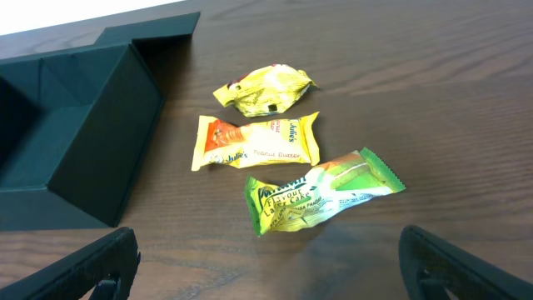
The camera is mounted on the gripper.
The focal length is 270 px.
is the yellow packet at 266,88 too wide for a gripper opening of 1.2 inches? yes
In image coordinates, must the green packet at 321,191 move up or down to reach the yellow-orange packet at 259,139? up
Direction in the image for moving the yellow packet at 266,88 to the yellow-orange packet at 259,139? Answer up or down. down
